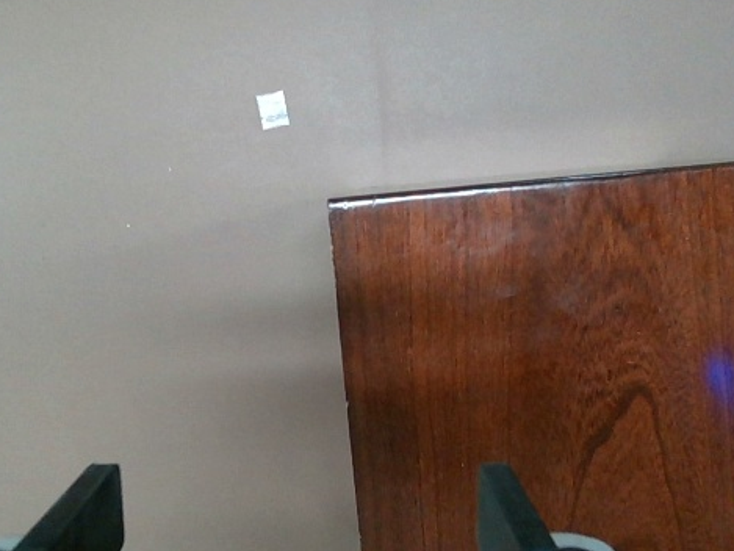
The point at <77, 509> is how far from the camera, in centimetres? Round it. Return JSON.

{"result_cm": 13}

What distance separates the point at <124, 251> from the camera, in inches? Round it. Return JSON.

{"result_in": 21}

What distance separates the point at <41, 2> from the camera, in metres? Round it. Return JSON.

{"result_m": 0.51}

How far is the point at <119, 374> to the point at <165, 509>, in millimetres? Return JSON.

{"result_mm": 139}

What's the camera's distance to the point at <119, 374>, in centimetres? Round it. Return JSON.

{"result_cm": 56}

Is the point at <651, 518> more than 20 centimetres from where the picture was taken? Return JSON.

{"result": true}

